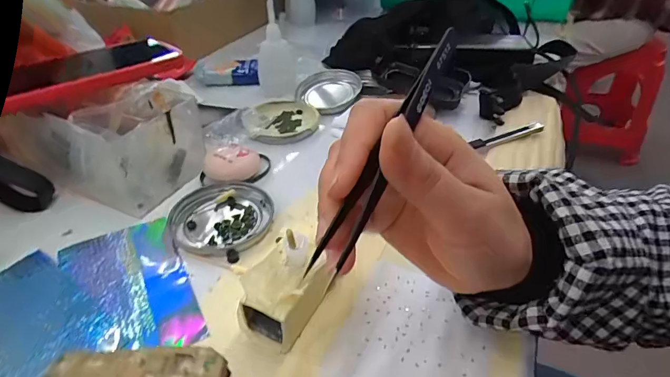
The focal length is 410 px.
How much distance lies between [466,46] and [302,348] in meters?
0.442

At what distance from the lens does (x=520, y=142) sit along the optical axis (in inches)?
16.17

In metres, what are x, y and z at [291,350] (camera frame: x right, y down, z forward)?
(-0.025, 0.094, 0.238)

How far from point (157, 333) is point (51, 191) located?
0.592 ft

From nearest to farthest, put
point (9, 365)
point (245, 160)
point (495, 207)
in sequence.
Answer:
point (495, 207) < point (9, 365) < point (245, 160)

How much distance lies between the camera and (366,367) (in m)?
0.231

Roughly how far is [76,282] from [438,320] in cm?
24.1

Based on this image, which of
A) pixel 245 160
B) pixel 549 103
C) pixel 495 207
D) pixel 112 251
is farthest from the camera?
pixel 549 103

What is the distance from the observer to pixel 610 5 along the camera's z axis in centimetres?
144.0

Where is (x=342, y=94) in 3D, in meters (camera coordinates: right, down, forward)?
(0.009, -0.114, 0.497)

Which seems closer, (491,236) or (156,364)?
(156,364)

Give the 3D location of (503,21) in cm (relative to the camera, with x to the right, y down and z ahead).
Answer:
(26.5, -26.4, 64.8)

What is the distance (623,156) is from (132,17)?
2.031 meters

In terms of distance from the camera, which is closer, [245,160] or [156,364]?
[156,364]

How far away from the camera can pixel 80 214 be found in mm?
331

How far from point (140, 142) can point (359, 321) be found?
21.1 cm

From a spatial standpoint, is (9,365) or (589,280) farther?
(9,365)

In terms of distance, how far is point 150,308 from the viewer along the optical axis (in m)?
0.261

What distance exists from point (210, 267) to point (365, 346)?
0.400 feet

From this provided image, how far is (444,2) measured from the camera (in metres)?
0.609

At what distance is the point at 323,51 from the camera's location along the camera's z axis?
0.615m

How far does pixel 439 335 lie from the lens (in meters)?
0.246

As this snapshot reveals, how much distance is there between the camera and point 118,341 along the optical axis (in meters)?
0.243
